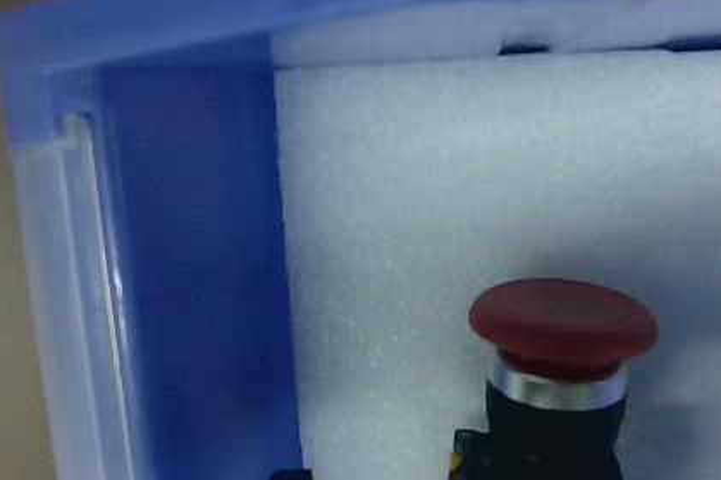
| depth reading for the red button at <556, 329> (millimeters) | 158 |
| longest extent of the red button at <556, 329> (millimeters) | 38 |
